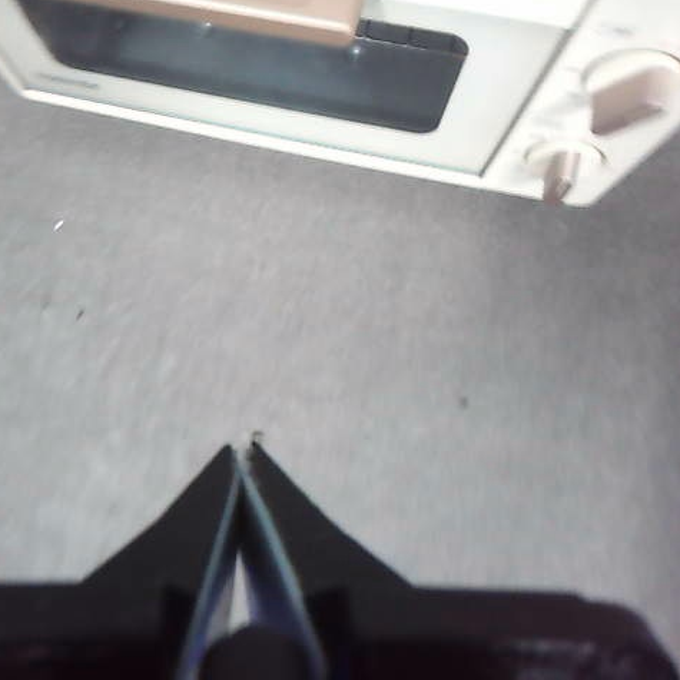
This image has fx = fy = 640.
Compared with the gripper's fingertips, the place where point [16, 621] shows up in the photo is lower.
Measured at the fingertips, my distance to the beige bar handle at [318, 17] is 7 inches.
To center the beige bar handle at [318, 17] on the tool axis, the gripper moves 1 inch to the right and 4 inches up.
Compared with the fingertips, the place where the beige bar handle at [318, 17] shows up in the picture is higher.
